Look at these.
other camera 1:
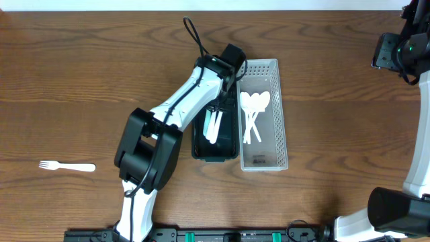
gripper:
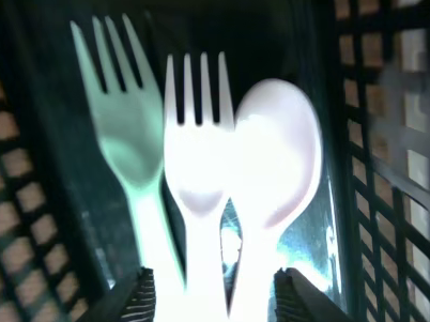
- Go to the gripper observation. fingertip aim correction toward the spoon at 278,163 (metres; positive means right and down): (+0.023, -0.023)
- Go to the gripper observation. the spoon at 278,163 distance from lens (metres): 0.113
